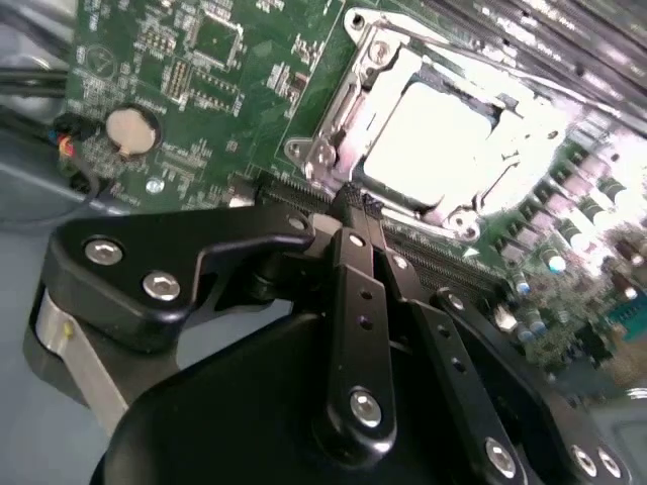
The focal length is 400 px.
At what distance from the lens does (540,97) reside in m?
0.16

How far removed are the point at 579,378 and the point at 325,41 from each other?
0.23m

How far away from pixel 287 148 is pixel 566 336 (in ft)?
0.65

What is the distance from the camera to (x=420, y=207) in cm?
18.6

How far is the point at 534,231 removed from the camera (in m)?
0.19

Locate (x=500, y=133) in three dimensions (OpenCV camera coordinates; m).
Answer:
(0.073, -0.043, 0.162)

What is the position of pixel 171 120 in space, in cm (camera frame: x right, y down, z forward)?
(-6.5, -5.1, 17.1)

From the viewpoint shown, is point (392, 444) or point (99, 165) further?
point (99, 165)

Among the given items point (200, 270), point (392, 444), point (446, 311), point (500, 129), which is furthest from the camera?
point (500, 129)

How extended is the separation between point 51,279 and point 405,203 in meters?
0.14

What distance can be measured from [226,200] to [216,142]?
0.03 m

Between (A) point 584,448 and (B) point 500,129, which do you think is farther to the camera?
(B) point 500,129

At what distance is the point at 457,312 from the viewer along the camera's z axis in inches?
4.39

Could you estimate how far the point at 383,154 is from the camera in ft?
0.55

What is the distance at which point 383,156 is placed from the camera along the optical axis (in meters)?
0.17

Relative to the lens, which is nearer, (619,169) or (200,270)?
(200,270)

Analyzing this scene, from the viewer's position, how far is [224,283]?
9.8cm

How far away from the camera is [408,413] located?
0.246 ft

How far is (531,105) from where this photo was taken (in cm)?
16.0

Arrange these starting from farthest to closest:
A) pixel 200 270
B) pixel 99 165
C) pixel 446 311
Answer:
pixel 99 165
pixel 446 311
pixel 200 270

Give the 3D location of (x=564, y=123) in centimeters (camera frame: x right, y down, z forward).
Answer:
(10.1, -4.8, 16.4)

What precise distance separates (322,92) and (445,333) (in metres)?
0.11

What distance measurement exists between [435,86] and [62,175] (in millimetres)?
172
